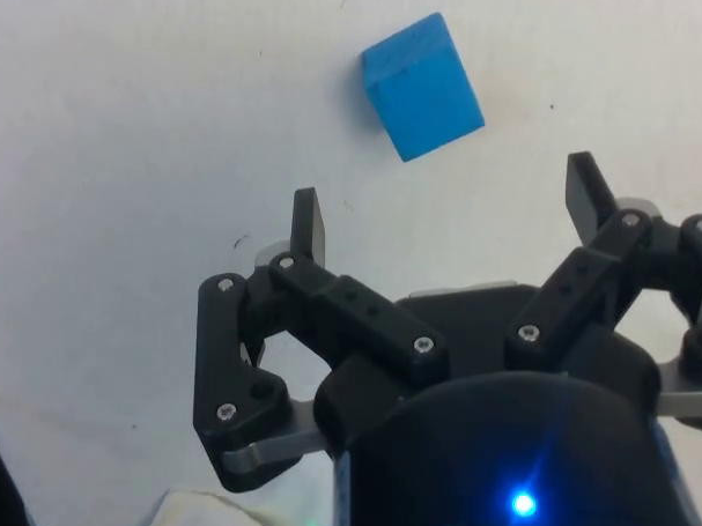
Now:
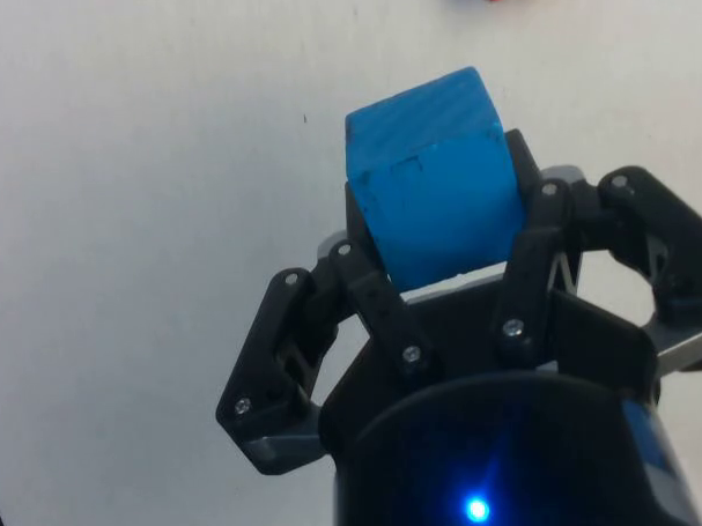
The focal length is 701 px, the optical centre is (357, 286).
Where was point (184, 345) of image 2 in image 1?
[158, 138]
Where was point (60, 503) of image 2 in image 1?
[17, 322]
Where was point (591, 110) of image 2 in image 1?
out of view
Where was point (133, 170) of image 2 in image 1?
out of view
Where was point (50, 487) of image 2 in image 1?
[4, 303]
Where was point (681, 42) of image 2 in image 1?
out of view
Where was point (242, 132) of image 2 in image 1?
out of view
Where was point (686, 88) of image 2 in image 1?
out of view
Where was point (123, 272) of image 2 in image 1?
[78, 34]
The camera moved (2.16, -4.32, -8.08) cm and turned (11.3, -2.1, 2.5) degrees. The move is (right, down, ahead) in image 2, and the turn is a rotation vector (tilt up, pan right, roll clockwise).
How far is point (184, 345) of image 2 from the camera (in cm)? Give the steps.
In image 1: (158, 138)
Lens distortion: small
Corrected for the turn = (158, 138) rotated by (-11.3, 2.1, -2.5) degrees = (186, 287)
Disparity in y = 287 − 345 = -58 px
Pixels from centre = 287 − 286 = 1 px
Depth = (focal length × move down − pixels from centre × move ahead) ÷ disparity = (701 × (-4.32) − 1 × (-8.08)) ÷ (-58) = (-3028.32 − (-8.08)) ÷ (-58) = -3020.24 ÷ (-58) = 52.1 cm
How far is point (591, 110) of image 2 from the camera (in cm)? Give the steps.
In image 1: out of view, so can't triangulate
Depth ≈ 45.1 cm
